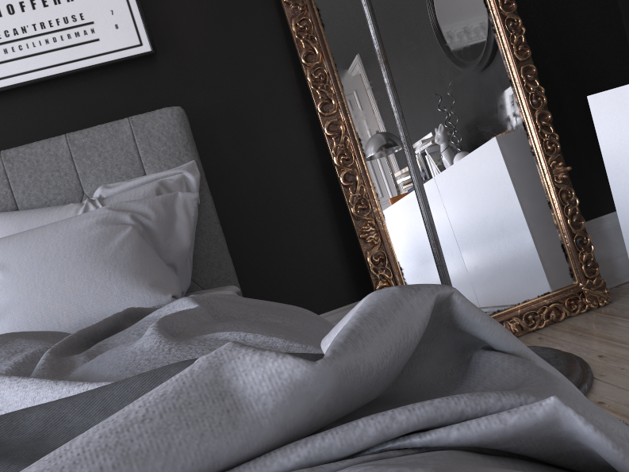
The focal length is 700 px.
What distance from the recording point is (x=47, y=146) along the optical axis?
101 inches

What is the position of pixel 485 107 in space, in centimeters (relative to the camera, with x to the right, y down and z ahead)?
(72, -54, 296)

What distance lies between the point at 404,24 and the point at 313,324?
5.38 ft

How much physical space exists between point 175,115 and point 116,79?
0.31m

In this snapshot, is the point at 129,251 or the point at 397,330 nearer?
the point at 397,330

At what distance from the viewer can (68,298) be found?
1974 millimetres

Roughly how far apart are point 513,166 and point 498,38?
55 cm

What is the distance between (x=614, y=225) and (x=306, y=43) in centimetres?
165

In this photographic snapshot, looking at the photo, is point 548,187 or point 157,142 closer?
point 157,142

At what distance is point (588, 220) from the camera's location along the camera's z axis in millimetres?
3225

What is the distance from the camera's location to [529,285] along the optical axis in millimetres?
2948

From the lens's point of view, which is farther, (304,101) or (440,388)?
(304,101)

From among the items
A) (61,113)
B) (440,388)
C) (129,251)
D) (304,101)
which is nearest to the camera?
(440,388)

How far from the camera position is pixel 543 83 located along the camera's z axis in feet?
10.4

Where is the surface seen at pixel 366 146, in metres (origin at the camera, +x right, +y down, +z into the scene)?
(0.21, -0.36, 2.85)

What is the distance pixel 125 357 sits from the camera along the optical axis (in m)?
1.23

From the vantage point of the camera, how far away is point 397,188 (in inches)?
113

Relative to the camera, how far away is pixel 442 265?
7.70 ft

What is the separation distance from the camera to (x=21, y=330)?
1.93 m

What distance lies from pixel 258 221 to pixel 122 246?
0.86 metres

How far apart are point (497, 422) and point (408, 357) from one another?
139 millimetres

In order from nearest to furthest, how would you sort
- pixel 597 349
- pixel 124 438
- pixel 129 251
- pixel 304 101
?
pixel 124 438 → pixel 129 251 → pixel 597 349 → pixel 304 101

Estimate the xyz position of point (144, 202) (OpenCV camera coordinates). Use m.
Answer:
(-0.55, -0.11, 2.28)
